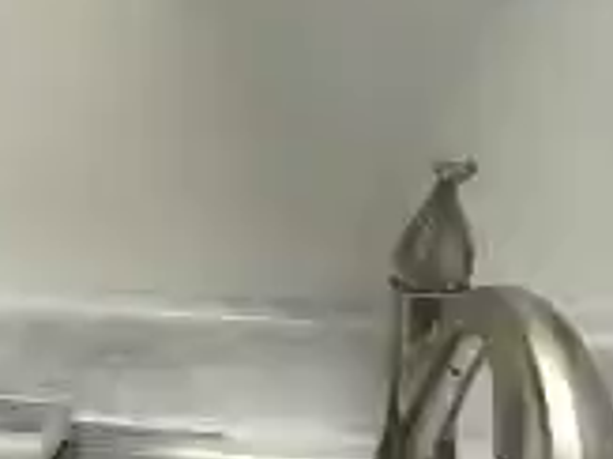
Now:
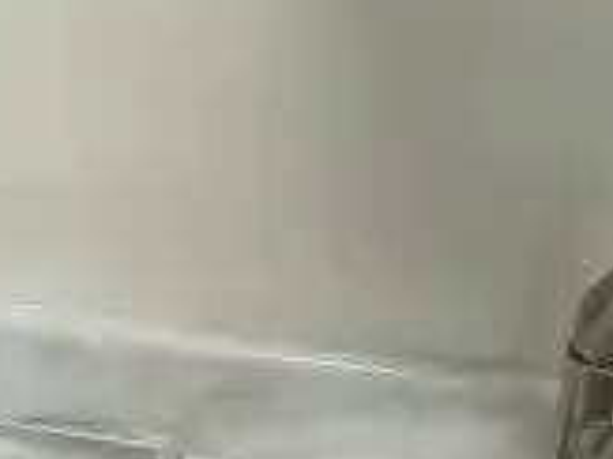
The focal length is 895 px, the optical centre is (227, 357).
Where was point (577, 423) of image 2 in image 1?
[403, 343]
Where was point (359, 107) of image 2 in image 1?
[208, 84]
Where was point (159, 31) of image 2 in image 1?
[26, 21]
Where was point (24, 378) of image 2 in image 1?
out of view
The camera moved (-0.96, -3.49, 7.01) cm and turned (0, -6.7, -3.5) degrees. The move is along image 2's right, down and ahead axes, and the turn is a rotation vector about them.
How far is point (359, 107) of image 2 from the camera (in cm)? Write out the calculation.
Match in image 1: (208, 84)
Lens distortion: small
With the camera's turn undone = (208, 84) rotated by (0, 6.7, 3.5) degrees = (330, 85)
Shift in x = 330 - 359 = -29 px
Pixels from centre = 330 - 227 = 103 px
Depth = (focal length × move right - pixels from centre × move ahead) / shift = (895 × (-0.96) - 103 × 7.01) / (-29) = (-859.2 - 722.03) / (-29) = -1581.23 / (-29) = 54.5 cm
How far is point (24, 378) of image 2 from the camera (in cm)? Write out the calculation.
Match in image 1: out of view, so can't triangulate
Depth by eye ≈ 65.6 cm
